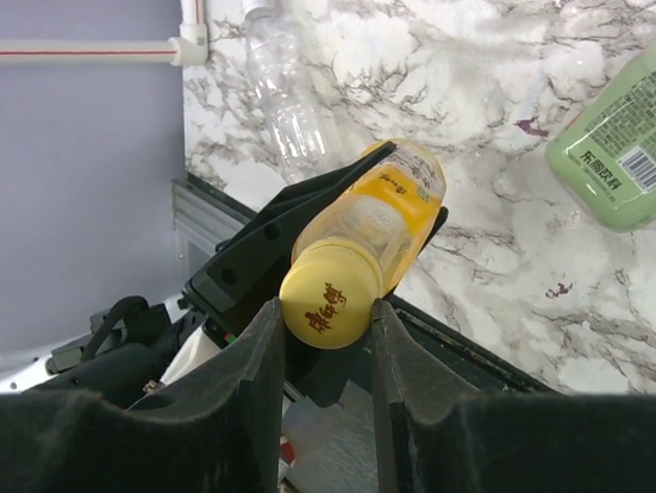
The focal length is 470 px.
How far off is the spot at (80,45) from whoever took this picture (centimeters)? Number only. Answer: 52.0
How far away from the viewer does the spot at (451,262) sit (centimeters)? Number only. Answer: 44.4
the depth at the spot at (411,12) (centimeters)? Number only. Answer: 40.3
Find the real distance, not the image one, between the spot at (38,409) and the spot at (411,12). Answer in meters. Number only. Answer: 0.437
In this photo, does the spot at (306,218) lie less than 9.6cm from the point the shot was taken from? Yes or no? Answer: no
